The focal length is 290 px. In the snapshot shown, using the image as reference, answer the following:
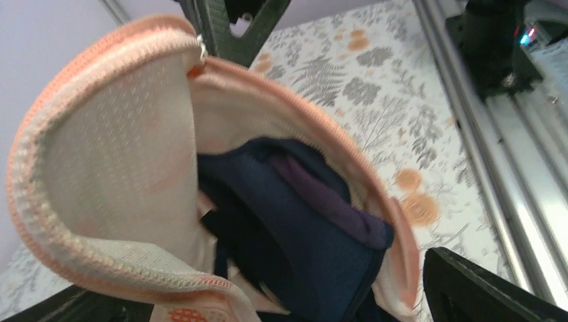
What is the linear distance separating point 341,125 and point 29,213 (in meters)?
0.398

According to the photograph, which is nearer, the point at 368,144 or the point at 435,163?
the point at 435,163

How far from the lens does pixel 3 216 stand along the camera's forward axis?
0.493m

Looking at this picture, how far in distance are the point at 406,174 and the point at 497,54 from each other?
0.219 m

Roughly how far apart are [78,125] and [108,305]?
0.143ft

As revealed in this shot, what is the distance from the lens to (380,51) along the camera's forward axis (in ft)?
1.663

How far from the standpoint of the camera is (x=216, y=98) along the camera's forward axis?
4.37 inches

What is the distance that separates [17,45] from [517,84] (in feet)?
2.688

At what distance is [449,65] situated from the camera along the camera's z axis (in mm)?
423

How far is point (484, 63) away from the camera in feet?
1.265

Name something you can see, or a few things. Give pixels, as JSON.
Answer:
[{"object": "bra", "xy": [301, 235]}]

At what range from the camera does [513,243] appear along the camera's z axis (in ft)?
0.844

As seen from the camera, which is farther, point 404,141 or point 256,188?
point 404,141

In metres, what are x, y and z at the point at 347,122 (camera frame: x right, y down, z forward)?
(0.091, -0.055, 0.423)

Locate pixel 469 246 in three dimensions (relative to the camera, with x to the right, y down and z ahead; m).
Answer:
(0.172, 0.081, 0.268)

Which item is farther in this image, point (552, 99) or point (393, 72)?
point (393, 72)

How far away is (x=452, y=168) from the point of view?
32.4 cm

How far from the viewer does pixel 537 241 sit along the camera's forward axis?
0.820ft
